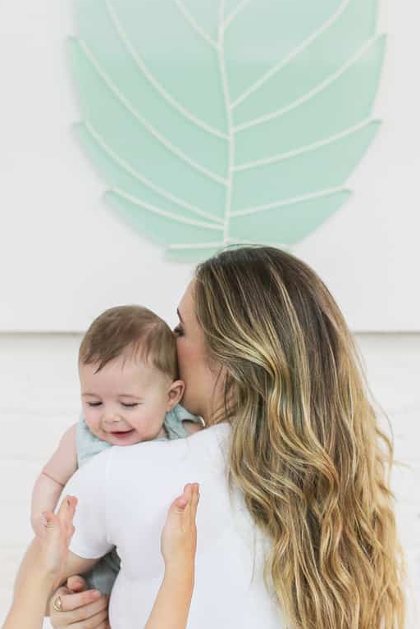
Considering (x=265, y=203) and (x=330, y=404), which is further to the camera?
(x=265, y=203)

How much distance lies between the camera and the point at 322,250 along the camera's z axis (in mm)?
2349

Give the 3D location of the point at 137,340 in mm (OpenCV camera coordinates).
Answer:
(-91, 33, 1578)

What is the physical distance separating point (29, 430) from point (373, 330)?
67 cm

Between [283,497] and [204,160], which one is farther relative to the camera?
[204,160]

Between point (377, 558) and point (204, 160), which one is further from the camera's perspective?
point (204, 160)

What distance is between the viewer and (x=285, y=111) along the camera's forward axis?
7.72 ft

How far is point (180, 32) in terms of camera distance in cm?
236

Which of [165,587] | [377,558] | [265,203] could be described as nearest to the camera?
[165,587]

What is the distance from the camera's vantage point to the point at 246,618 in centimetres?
145

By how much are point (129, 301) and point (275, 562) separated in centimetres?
98

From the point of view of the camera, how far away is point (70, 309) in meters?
2.35

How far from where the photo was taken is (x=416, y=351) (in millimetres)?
2376

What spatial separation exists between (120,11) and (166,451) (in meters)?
1.18

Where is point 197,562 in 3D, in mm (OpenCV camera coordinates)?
(-15, 284, 1444)

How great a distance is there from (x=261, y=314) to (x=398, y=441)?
3.14ft

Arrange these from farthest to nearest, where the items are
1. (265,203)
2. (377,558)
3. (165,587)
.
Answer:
(265,203), (377,558), (165,587)

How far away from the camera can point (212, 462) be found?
145cm

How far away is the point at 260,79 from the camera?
7.72 feet

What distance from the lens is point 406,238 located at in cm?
235

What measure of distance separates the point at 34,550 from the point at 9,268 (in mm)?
1091

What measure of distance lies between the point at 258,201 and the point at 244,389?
93cm

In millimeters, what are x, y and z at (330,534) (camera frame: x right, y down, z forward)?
(139, 255, 1463)
